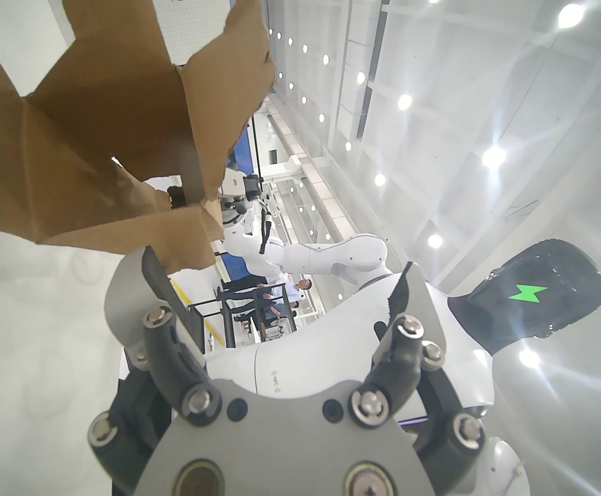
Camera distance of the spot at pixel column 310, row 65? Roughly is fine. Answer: About 5.4 m.
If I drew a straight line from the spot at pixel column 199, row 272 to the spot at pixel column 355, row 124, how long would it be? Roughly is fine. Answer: ~4.5 m
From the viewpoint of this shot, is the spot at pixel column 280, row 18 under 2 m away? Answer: No.
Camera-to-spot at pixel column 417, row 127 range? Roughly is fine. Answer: Roughly 3.6 m.
